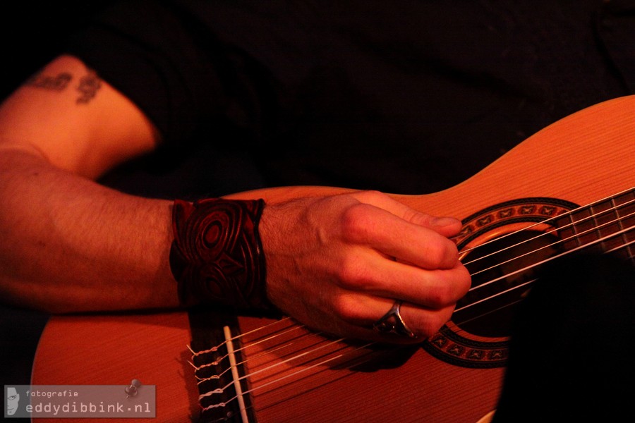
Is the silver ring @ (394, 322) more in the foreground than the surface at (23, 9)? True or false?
true
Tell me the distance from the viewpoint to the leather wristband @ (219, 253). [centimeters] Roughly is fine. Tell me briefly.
It's roughly 46 centimeters from the lens.
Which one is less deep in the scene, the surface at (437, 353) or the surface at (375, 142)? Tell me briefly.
It looks like the surface at (437, 353) is nearer.
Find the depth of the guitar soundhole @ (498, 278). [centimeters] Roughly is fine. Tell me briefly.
46 centimeters, roughly.
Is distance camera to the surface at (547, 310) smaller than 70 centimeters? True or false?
true
